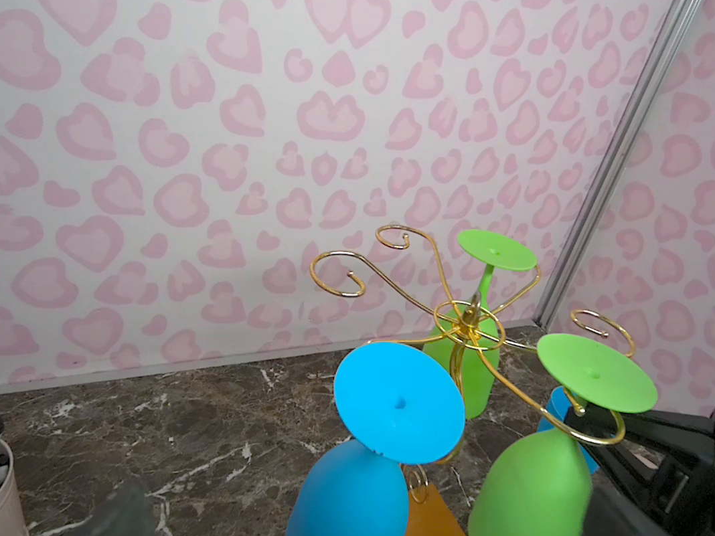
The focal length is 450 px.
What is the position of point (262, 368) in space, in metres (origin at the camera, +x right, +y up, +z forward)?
(-0.152, -0.149, 0.726)

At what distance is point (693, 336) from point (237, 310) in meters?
0.80

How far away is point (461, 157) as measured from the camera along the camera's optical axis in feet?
2.48

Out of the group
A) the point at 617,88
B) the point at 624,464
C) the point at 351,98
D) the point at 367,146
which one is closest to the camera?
the point at 624,464

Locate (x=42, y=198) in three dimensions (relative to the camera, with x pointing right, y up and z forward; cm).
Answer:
(-37.3, 7.8, 53.4)

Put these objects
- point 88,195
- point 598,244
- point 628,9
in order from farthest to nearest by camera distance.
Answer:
point 598,244 → point 628,9 → point 88,195

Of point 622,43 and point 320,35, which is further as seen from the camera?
point 622,43

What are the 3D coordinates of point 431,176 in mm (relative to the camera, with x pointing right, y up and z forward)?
(124, 144, 753)

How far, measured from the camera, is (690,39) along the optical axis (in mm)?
770

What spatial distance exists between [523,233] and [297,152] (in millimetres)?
509

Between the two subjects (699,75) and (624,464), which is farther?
(699,75)

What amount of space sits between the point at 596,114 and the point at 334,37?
0.54 m

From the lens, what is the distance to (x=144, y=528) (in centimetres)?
9.4

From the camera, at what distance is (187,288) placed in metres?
0.67

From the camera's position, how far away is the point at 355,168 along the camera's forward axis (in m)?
0.69

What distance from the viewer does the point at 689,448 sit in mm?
256

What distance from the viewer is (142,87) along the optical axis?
522 millimetres

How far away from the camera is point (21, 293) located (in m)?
0.58

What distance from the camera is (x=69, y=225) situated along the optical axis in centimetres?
56.2

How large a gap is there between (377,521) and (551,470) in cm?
12.3

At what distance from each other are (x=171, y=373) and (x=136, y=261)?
168 millimetres

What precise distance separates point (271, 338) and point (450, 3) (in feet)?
1.84
